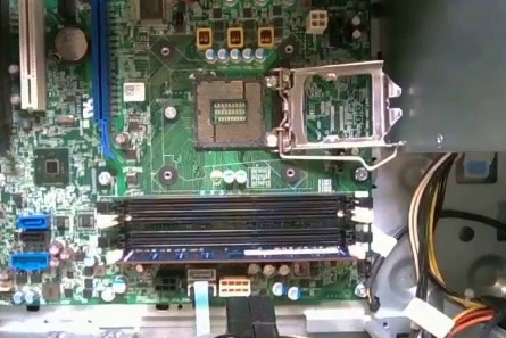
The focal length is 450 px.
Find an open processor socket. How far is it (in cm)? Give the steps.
Location: (233, 112)
Opposite edges: (230, 79), (230, 148)
Span in pixels = 148 - 79 = 69 px
Physical span ≈ 4.2 cm
Distance from the camera = focal length * physical span / span in pixels = 450 * 4.2 / 69 = 27.4 cm
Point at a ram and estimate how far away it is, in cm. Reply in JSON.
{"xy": [233, 253], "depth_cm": 25.9}
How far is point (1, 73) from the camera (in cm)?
26.6
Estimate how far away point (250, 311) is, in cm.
15.2
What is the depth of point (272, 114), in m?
0.273
